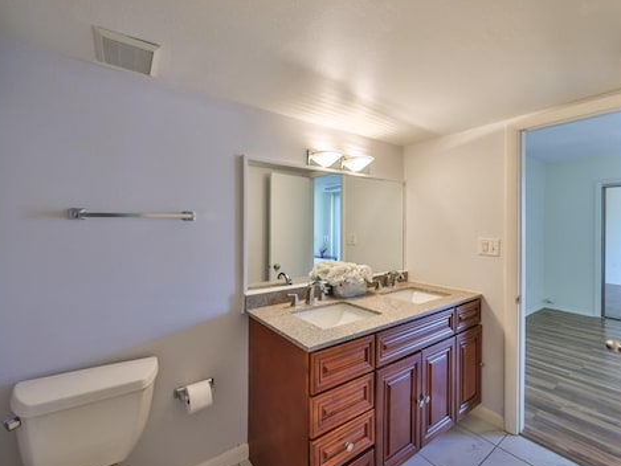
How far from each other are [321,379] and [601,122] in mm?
3443

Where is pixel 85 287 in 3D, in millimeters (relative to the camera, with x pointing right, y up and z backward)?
(-1025, -248, -1202)

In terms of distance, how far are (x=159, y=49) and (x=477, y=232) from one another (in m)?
2.29

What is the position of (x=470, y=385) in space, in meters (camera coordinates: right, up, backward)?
(1.08, -1.06, -2.16)

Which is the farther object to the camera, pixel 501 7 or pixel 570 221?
pixel 570 221

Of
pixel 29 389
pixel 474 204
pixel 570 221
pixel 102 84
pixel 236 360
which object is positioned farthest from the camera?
pixel 570 221

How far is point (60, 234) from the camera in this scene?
1138 millimetres

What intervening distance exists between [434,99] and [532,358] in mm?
2950

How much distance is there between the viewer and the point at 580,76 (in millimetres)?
1564

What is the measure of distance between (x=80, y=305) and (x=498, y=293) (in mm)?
2523

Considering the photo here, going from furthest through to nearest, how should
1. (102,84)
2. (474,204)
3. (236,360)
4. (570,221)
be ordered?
(570,221)
(474,204)
(236,360)
(102,84)

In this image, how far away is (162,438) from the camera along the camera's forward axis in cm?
142

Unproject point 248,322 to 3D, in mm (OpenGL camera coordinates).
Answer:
(-391, -535, -1715)

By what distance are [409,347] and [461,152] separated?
1533 millimetres

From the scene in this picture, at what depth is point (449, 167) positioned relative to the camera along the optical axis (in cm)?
242

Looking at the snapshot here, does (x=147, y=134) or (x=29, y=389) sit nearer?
(x=29, y=389)

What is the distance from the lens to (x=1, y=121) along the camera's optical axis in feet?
3.31

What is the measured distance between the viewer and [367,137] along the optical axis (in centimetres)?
239

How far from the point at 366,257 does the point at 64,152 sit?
206 centimetres

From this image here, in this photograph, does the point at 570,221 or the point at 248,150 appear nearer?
the point at 248,150

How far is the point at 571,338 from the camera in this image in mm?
3736

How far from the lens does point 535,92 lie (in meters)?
1.72

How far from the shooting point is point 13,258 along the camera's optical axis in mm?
1039
